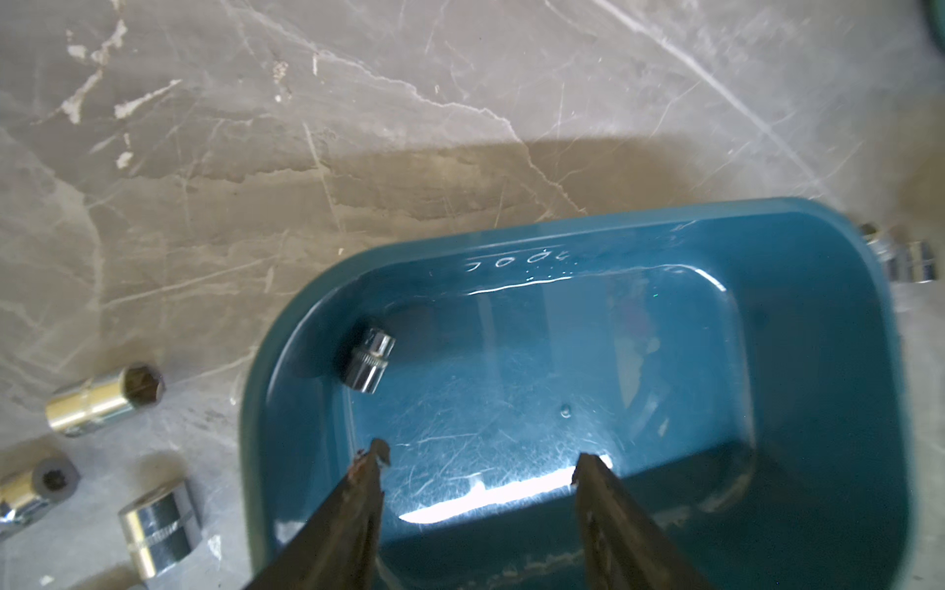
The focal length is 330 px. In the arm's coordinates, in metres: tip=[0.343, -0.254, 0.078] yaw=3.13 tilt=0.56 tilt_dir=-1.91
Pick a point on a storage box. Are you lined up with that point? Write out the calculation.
Storage box: pixel (817, 265)
Going straight down, the gripper lands at: (447, 406)
Offset right in the image ≈ 0.155 m
Offset up in the image ≈ 0.061 m
Image right, in the arm's axes = (cos(yaw), sin(yaw)) = (cos(3.13), sin(3.13)) = (-1.000, 0.012)
Image up, in the arm's axes = (-sin(yaw), cos(yaw)) = (-0.012, -1.000)
Move = offset right × image right + offset up × image up = 0.155 × (-1.000, 0.012) + 0.061 × (-0.012, -1.000) = (-0.156, -0.059) m
Target = tip + move = (0.343, -0.254) + (-0.156, -0.059) = (0.187, -0.313) m
Length of the move = √((-0.156)² + (-0.059)²) = 0.167 m
Lined up (within 0.02 m)? 0.167 ≥ 0.02, so no
